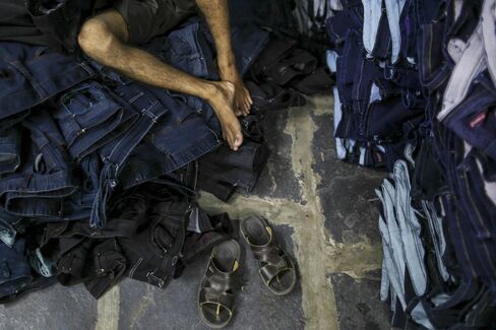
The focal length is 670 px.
The brown leather sandal @ (220, 285) sits 2.02 meters from the camera.
The spot at pixel (49, 2) sits 1.95 meters from the camera.
The spot at pixel (145, 110) sits 2.04 meters from the camera.
The spot at pixel (424, 266) sits 1.82 meters from the camera.
The spot at pixel (184, 257) sits 2.06 meters from the camera.
